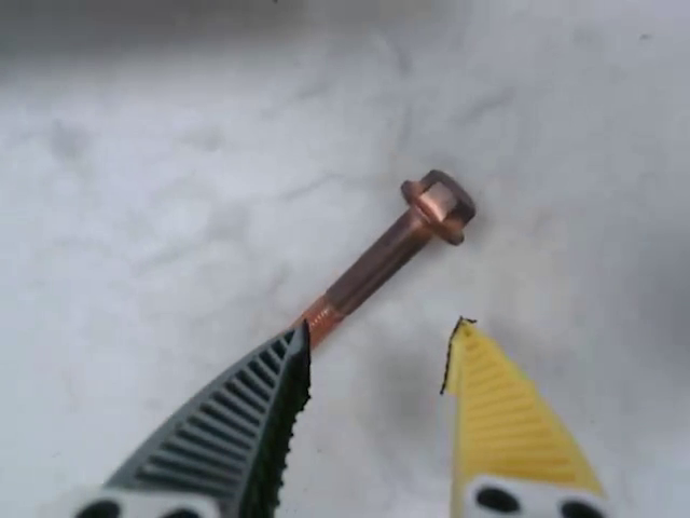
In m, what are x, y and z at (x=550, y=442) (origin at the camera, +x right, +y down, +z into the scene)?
(0.036, 0.032, 0.087)

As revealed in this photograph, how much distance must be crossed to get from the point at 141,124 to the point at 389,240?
7.5cm

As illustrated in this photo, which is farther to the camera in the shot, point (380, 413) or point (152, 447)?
point (380, 413)

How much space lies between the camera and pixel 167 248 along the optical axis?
14.6 centimetres

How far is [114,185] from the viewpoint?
0.14m

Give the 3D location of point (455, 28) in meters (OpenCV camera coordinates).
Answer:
(0.026, -0.056, 0.118)

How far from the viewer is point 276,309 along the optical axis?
15.0cm

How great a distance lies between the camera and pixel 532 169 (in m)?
0.13

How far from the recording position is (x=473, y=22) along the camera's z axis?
0.12 metres

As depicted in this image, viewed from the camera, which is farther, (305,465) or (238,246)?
(305,465)

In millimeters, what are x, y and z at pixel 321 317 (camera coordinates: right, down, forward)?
(-7, 17, 142)

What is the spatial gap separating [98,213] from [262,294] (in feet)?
0.17

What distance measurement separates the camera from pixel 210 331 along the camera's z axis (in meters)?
0.15

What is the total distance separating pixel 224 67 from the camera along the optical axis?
0.414 feet

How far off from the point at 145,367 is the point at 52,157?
71mm

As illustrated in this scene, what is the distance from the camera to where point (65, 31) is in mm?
127

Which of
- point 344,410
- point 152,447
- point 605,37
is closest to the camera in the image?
point 152,447

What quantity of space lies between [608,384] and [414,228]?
3.15 inches

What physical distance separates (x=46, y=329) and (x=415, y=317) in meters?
0.12

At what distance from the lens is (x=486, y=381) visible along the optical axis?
0.11 m

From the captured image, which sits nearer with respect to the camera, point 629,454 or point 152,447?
point 152,447

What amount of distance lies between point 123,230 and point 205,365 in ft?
0.16

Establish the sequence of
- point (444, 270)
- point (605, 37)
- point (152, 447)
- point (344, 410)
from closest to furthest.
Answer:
point (152, 447), point (605, 37), point (444, 270), point (344, 410)
